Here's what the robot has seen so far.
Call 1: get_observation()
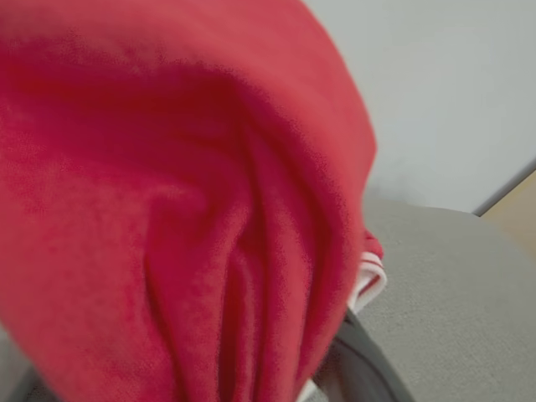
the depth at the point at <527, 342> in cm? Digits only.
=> 37.1
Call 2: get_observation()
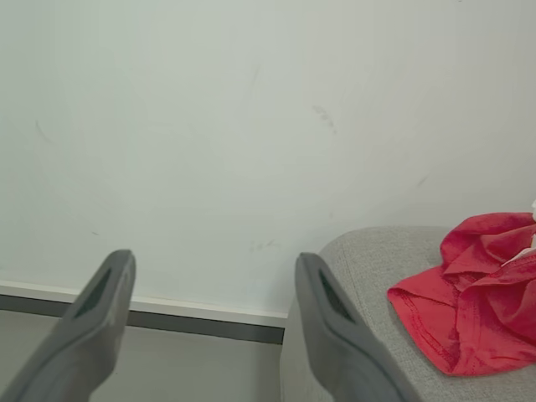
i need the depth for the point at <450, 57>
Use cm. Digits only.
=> 58.5
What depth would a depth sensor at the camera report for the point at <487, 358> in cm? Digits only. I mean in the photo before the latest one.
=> 32.8
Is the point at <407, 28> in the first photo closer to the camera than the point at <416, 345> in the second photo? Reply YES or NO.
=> NO.
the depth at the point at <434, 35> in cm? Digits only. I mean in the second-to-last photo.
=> 51.1
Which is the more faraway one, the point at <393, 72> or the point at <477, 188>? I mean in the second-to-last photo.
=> point at <477, 188>
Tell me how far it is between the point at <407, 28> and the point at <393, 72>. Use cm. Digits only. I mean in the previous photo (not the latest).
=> 5.1
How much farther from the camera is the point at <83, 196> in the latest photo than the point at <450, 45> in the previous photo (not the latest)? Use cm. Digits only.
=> 12.7
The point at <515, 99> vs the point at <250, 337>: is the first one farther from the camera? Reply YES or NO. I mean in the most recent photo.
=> NO.
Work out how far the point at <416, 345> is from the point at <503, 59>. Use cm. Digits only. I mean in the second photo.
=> 43.7
